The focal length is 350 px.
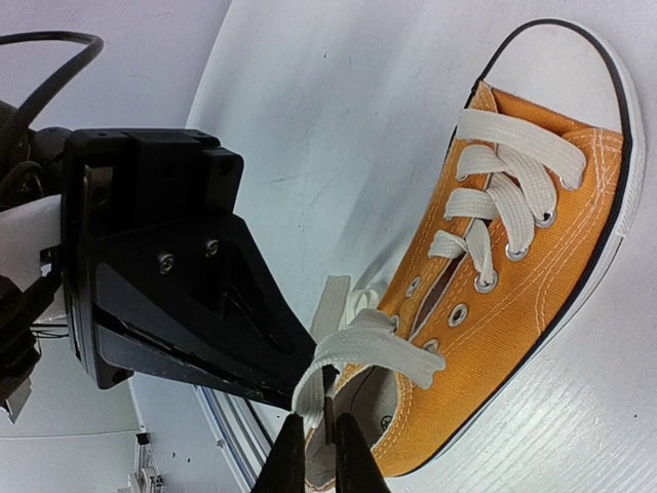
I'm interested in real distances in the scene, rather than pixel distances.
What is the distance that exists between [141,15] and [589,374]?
0.67 meters

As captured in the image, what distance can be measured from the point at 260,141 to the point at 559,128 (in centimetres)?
29.6

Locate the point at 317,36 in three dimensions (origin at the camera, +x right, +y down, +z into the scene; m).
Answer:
(-0.003, -0.195, 0.289)

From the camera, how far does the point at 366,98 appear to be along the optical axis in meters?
0.24

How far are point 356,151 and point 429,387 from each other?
0.555 ft

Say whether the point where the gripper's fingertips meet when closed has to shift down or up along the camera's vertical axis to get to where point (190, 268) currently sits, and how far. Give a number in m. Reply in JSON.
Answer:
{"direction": "up", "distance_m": 0.044}

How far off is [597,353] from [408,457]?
0.328 feet

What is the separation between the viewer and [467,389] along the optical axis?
130 millimetres

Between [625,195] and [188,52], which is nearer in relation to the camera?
[625,195]

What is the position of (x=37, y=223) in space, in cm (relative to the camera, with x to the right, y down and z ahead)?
(-9.8, -0.8, 9.5)

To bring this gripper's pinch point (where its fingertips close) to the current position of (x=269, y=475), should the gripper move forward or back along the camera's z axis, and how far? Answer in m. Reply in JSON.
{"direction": "back", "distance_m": 0.030}

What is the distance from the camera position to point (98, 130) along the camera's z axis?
0.10m

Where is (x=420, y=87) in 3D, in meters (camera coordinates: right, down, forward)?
(0.063, -0.101, 0.203)

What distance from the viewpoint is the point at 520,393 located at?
0.475ft

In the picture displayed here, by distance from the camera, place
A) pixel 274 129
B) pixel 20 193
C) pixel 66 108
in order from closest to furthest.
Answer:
pixel 20 193 < pixel 274 129 < pixel 66 108

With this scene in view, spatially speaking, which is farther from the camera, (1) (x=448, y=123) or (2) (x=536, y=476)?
(1) (x=448, y=123)

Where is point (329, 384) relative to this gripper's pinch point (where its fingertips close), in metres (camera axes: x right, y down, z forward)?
(0.000, -0.009, 0.009)

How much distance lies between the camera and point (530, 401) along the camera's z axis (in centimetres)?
14.1

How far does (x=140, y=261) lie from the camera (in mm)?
99

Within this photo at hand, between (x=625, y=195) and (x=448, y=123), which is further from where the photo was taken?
(x=448, y=123)

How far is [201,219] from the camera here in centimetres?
13.1

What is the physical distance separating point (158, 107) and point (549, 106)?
59.4cm

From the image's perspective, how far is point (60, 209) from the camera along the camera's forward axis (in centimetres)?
10.2

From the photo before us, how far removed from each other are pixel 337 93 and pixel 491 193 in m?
0.19

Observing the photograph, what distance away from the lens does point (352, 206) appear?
243mm

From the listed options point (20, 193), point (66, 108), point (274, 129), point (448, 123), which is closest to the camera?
point (20, 193)

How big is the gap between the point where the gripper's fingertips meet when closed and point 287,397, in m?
0.01
